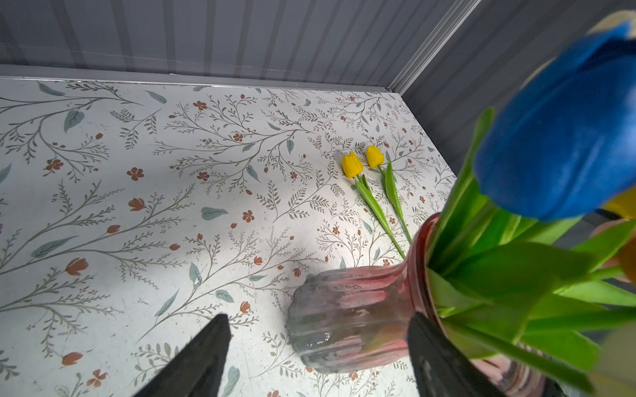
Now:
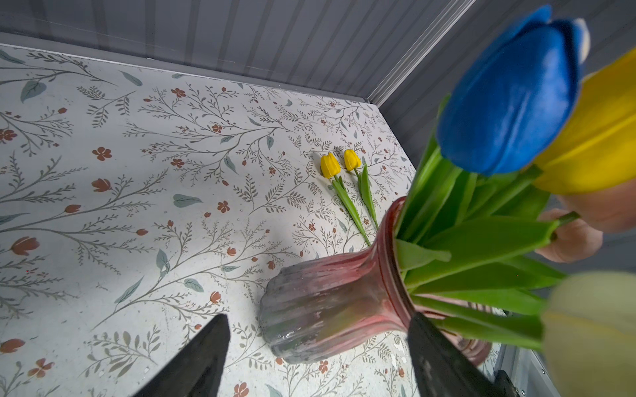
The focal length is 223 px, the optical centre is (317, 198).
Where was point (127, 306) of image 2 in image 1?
[166, 318]
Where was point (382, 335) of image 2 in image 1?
hidden
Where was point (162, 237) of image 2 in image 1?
[193, 251]
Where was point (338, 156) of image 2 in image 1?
[360, 153]
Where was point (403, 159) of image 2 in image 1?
[431, 149]
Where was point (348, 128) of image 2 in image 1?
[369, 122]
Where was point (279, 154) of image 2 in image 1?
[300, 157]
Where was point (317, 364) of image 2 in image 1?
[347, 373]
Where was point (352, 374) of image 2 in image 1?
[383, 381]
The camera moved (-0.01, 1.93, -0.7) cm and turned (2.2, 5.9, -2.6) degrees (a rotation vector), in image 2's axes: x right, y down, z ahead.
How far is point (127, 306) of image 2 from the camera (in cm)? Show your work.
Same point in image 1: (166, 318)
Lens distortion: small, but non-square pixels can throw off triangulation
Estimated depth ≈ 21.2 cm
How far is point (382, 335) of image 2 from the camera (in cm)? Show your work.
Same point in image 1: hidden, so can't triangulate
Estimated depth ≈ 35.9 cm
